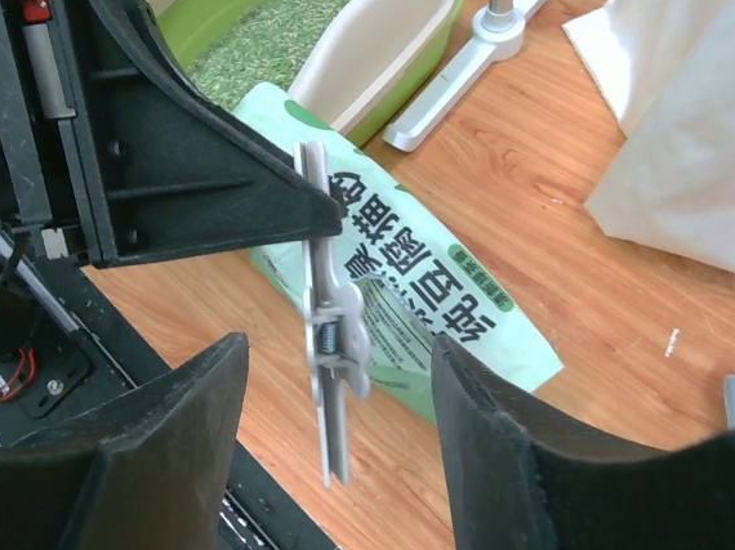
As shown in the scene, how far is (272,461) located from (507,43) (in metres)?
0.474

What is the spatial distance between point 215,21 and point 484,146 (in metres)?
0.348

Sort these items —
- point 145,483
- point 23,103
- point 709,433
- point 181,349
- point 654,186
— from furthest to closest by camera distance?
point 181,349 > point 709,433 > point 654,186 > point 23,103 > point 145,483

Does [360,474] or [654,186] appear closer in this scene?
[654,186]

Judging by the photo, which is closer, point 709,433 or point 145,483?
point 145,483

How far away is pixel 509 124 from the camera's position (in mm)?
514

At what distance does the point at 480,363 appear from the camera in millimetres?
118

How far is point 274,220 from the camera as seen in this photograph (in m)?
0.180

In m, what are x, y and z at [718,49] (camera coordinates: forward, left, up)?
(0.266, -0.185, 0.119)

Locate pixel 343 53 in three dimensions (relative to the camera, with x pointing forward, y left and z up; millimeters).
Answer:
(412, 20, 182)

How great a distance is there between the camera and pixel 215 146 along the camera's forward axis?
0.568ft

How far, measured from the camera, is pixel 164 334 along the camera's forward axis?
0.473m

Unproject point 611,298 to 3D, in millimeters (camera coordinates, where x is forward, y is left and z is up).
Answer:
(425, -207, -20)

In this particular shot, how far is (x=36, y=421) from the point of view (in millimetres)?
450

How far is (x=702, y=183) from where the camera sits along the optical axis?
1.048ft

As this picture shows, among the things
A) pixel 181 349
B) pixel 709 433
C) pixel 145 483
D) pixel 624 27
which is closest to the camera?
pixel 145 483

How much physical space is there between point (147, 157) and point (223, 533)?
1.097 ft

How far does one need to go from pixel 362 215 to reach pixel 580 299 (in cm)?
21.0

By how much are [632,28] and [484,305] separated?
1.160 feet

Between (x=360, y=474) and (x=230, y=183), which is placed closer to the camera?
(x=230, y=183)

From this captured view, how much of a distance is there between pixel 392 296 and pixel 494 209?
0.602ft

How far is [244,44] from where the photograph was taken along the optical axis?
1.901 ft

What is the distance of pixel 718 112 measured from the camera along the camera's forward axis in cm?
28.2
